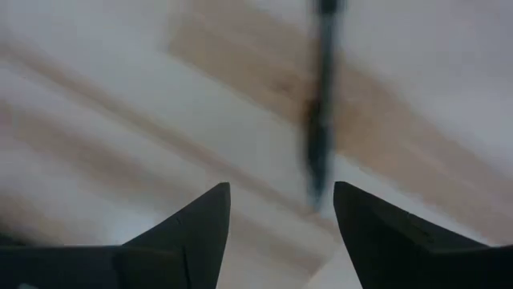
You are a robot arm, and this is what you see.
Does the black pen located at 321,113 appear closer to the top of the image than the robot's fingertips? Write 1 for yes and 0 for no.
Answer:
1
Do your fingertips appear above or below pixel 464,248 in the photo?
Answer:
above
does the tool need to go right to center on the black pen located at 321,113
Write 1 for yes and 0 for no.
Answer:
1
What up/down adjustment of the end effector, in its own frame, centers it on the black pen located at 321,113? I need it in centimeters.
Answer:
2.4cm up
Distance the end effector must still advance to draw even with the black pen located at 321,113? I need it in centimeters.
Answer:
3.3cm
